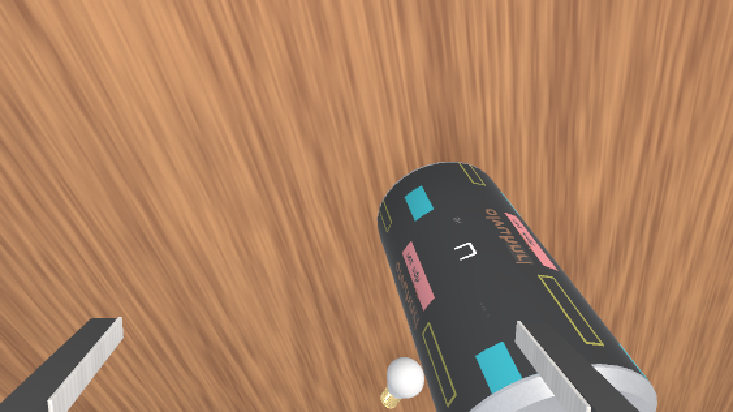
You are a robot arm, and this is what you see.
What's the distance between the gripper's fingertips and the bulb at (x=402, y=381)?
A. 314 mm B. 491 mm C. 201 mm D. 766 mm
C.
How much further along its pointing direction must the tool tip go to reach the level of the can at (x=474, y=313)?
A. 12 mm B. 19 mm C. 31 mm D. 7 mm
C.
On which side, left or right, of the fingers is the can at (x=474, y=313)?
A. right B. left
A.
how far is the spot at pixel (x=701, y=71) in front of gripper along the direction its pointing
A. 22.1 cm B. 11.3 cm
B.
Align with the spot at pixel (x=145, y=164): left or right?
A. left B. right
A.
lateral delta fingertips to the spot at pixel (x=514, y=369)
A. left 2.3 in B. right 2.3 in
B.
